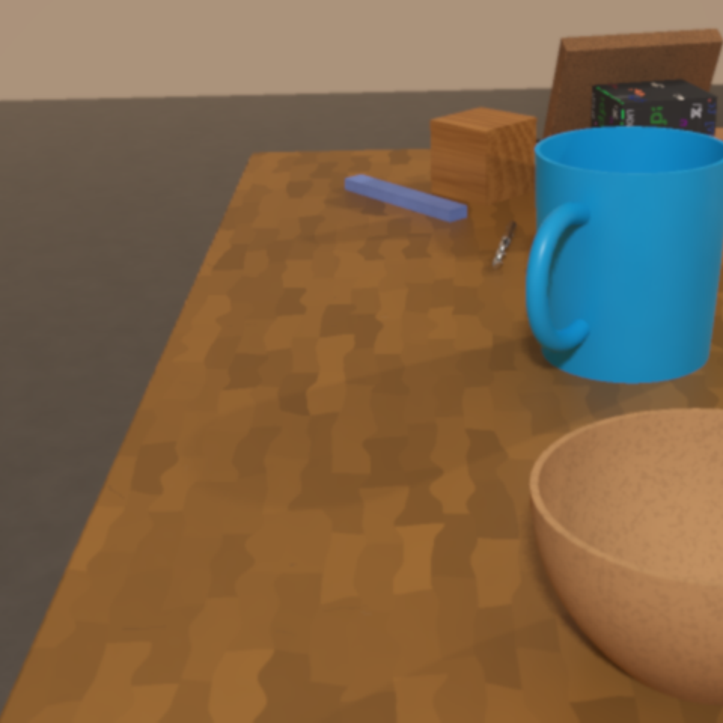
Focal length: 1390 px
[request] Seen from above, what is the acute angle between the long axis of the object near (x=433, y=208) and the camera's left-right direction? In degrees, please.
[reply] 51°.
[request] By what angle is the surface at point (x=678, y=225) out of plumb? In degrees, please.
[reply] 2°.
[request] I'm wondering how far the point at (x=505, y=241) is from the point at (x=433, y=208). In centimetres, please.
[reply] 8.5 cm.
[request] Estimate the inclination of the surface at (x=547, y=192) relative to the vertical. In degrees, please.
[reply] 2°.
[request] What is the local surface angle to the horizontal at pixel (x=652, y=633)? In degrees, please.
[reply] 74°.
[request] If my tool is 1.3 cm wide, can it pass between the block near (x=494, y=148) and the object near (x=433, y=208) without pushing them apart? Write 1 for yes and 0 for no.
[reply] 1
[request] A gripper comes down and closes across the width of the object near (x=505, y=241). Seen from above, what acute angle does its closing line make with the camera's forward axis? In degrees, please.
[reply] 78°.
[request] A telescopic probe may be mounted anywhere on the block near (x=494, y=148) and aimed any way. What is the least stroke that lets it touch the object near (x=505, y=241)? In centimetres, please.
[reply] 5.6 cm.
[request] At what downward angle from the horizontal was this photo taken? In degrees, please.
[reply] 23°.
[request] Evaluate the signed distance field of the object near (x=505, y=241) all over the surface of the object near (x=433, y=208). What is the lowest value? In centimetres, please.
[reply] 3.8 cm.
